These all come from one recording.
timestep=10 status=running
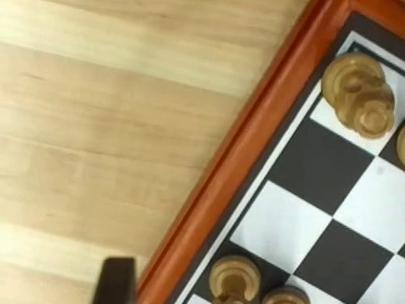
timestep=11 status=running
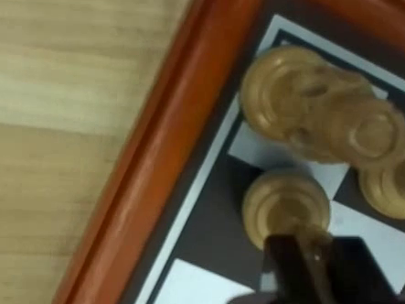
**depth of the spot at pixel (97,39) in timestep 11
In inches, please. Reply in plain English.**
By my estimate, the spot at pixel (97,39) in timestep 11 is 9.0 inches from the camera.

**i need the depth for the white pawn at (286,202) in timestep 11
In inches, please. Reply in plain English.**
In camera coordinates, the white pawn at (286,202) in timestep 11 has a depth of 8.2 inches.

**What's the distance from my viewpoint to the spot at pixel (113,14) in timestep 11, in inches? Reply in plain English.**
The range from the camera to the spot at pixel (113,14) in timestep 11 is 8.9 inches.

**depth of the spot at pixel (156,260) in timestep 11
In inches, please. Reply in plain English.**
The spot at pixel (156,260) in timestep 11 lies at roughly 8.7 inches from the camera.

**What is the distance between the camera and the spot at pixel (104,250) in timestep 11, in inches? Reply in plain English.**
Seen from the camera, the spot at pixel (104,250) in timestep 11 lies at a depth of 8.8 inches.

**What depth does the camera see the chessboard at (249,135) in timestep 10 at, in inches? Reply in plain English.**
Relative to the camera, the chessboard at (249,135) in timestep 10 sits at a depth of 13.7 inches.

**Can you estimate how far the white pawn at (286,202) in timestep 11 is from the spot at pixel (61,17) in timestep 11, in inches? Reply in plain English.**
The white pawn at (286,202) in timestep 11 lies at a distance from the spot at pixel (61,17) in timestep 11 of about 3.8 inches.

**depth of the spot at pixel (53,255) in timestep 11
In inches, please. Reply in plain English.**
The spot at pixel (53,255) in timestep 11 has a depth from the camera of 9.4 inches.

